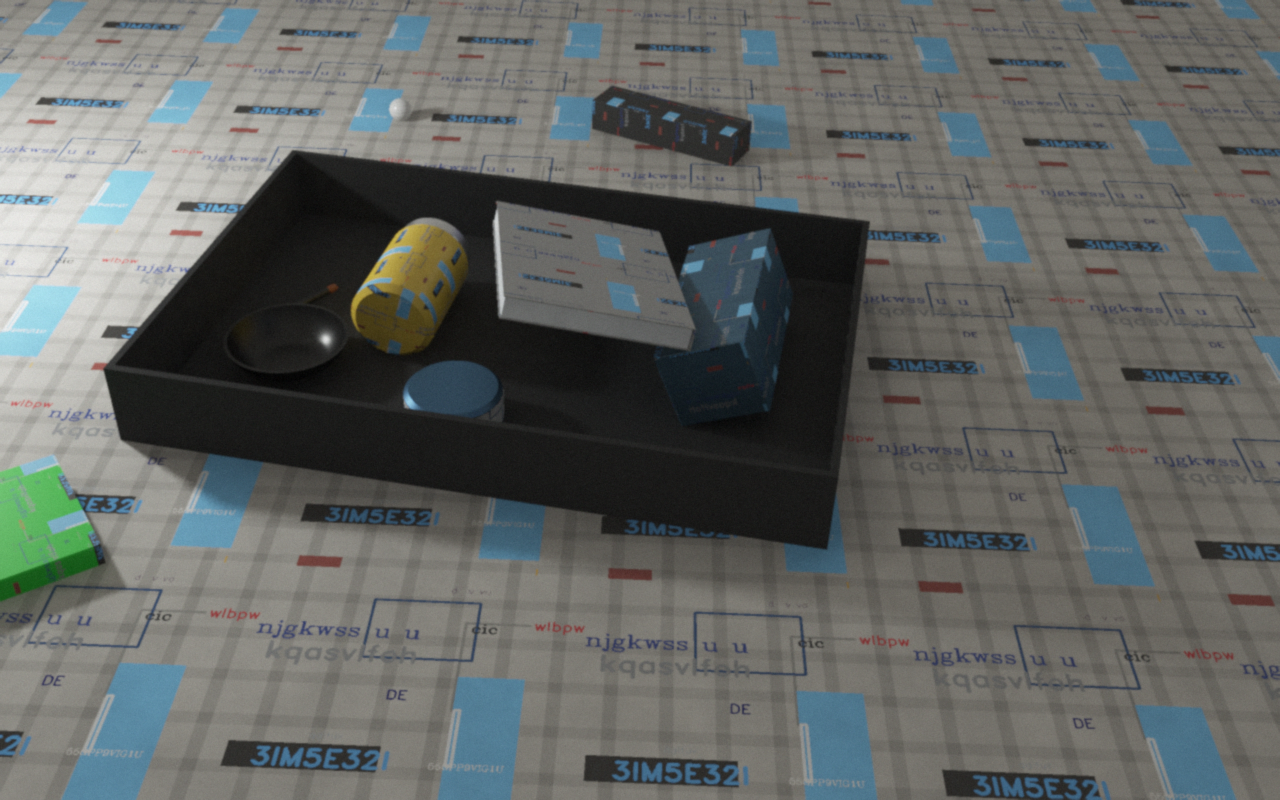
Q: nearer the camera? the book at pixel <588, 277> or the box at pixel <671, 125>
A: the book
Q: Which of the two, the jar at pixel <412, 287> or the ball at pixel <400, 109>, is further from the camera?
A: the ball
Q: Distance of point <396, 761> from the lens, in m? Roughly is fine.
A: approximately 0.9 metres
Q: Do you think point <348, 325> or point <855, 148> is closer to the camera?
A: point <348, 325>
